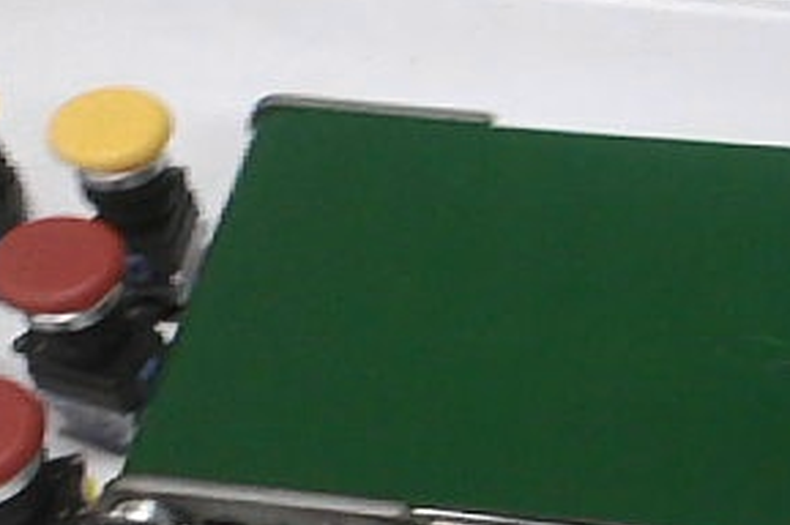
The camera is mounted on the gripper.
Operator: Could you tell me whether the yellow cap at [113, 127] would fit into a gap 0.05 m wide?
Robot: yes
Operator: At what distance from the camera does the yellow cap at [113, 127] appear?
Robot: I'd estimate 417 mm.
